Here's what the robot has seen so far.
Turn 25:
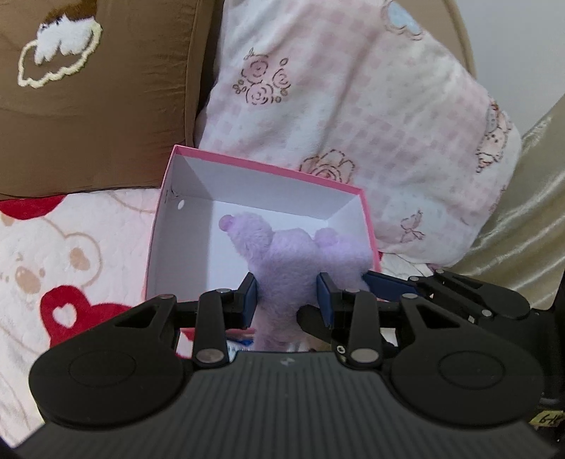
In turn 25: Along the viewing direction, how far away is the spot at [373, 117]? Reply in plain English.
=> From the look of it, the spot at [373, 117] is 33.5 centimetres from the camera.
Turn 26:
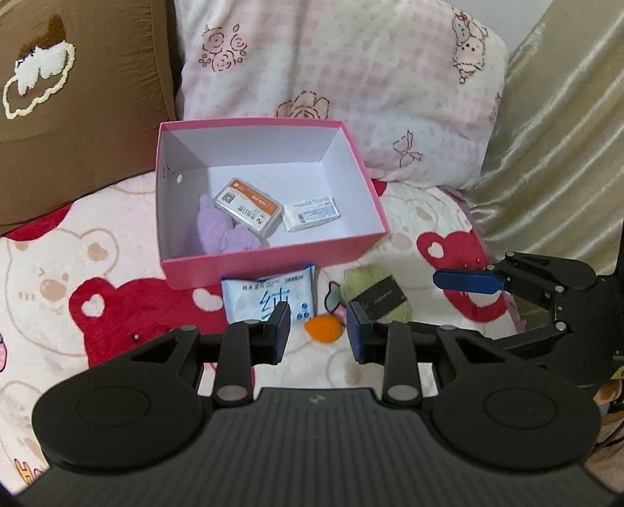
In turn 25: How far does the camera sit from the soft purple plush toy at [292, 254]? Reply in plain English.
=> The z-distance from the camera to the soft purple plush toy at [292, 254] is 13.9 centimetres.
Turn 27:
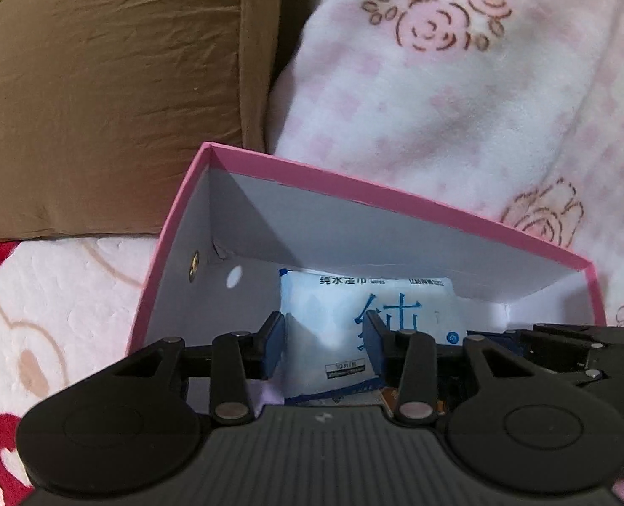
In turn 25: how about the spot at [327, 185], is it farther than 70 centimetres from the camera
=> No
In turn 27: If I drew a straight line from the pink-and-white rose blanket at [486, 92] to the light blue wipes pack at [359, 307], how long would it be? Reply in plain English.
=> Taking depth into account, the pink-and-white rose blanket at [486, 92] and the light blue wipes pack at [359, 307] are 13.1 centimetres apart.
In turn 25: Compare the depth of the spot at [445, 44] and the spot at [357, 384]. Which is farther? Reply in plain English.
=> Of the spot at [445, 44] and the spot at [357, 384], the more remote from the camera is the spot at [445, 44].
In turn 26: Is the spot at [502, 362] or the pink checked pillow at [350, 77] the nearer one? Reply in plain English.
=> Of the spot at [502, 362] and the pink checked pillow at [350, 77], the lower depth value goes to the spot at [502, 362].
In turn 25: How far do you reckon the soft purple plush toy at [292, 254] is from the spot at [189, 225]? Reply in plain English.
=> The soft purple plush toy at [292, 254] and the spot at [189, 225] sit about 27.1 centimetres from each other.
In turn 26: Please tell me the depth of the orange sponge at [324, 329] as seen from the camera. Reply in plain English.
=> The orange sponge at [324, 329] is at a depth of 37.0 centimetres.
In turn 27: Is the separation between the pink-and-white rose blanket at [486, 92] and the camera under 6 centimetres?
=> No
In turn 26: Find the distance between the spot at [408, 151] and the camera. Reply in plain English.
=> The spot at [408, 151] has a depth from the camera of 50.7 centimetres.
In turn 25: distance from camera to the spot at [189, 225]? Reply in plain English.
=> The range from the camera to the spot at [189, 225] is 36.9 centimetres.
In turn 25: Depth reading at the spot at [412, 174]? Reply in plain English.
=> In camera coordinates, the spot at [412, 174] has a depth of 40.2 centimetres.
